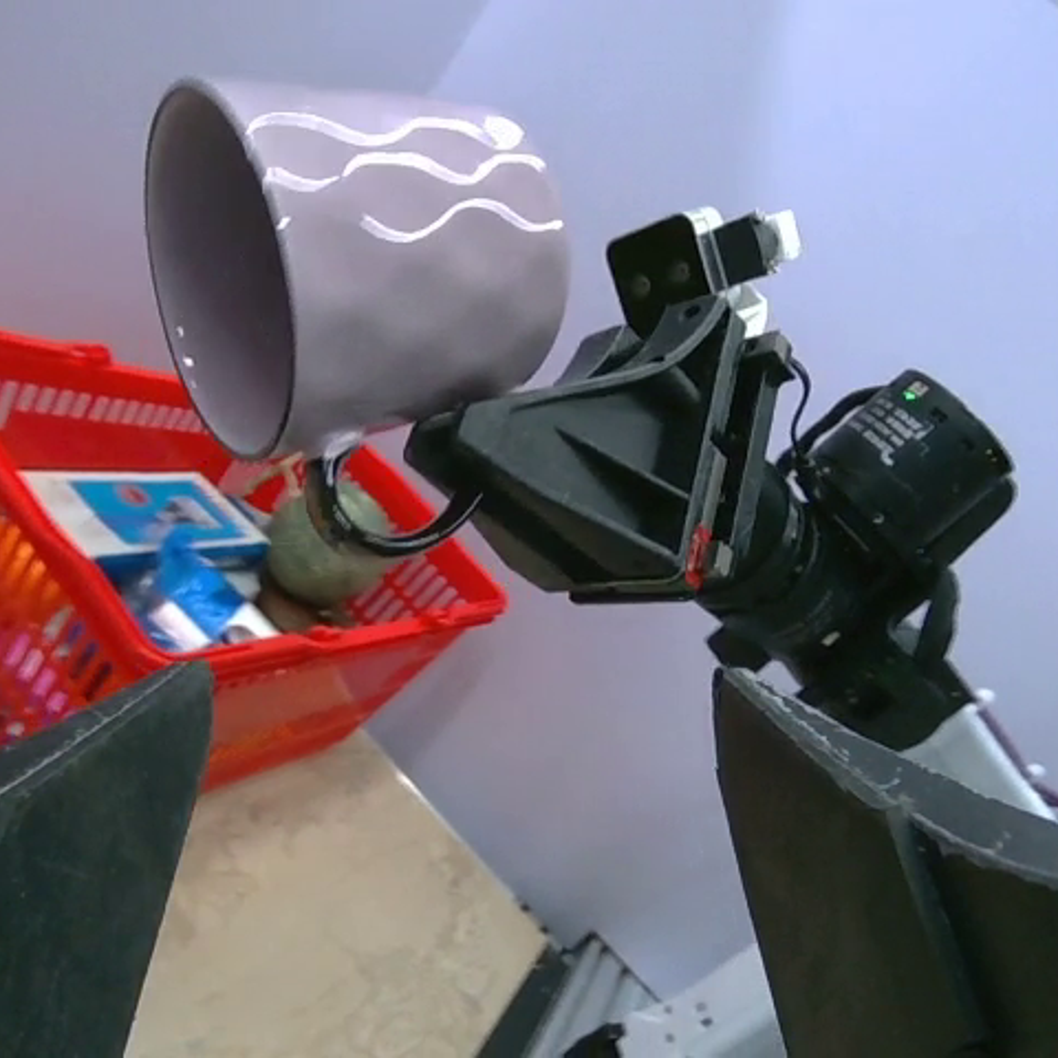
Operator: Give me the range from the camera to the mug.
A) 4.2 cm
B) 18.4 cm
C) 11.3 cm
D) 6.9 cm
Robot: B)
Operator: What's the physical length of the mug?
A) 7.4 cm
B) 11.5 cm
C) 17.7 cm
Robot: B)
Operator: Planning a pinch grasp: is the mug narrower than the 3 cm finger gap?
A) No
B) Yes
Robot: A)
